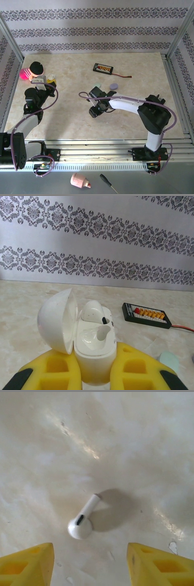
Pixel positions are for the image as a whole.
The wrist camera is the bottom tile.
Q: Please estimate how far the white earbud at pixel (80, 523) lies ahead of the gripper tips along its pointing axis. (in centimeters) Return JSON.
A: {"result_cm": 2.5}
